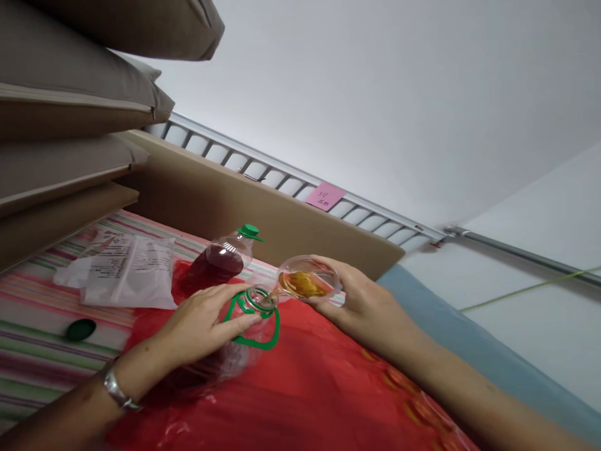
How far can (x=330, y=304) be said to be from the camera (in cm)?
23.8

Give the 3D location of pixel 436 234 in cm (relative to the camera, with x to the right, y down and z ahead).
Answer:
(69.8, 6.6, 144.4)

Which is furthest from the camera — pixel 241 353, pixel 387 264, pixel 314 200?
pixel 387 264

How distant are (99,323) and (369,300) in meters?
0.433

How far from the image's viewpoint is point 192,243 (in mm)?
679

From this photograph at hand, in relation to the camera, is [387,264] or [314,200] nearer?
[314,200]

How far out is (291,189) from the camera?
1.004 metres

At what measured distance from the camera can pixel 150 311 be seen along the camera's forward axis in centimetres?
33.7

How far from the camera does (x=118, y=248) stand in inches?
14.87

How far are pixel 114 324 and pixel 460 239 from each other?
1652mm

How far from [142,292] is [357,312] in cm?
39.9

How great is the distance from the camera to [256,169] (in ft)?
2.938

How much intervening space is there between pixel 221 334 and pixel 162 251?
383mm

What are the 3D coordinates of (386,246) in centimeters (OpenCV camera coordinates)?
(37.3, 13.1, 114.6)

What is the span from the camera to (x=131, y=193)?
49.5cm

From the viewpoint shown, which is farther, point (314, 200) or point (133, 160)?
point (314, 200)

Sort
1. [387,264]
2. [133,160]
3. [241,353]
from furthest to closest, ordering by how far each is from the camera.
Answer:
[387,264]
[133,160]
[241,353]

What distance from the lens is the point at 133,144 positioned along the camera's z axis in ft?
1.327

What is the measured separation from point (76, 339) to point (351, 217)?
1.165 meters

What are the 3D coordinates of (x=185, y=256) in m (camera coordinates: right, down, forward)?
(-0.367, 0.140, 0.571)

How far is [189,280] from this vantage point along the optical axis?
1.480 feet

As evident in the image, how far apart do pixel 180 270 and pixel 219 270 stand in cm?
16.7

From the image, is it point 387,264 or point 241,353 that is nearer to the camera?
point 241,353
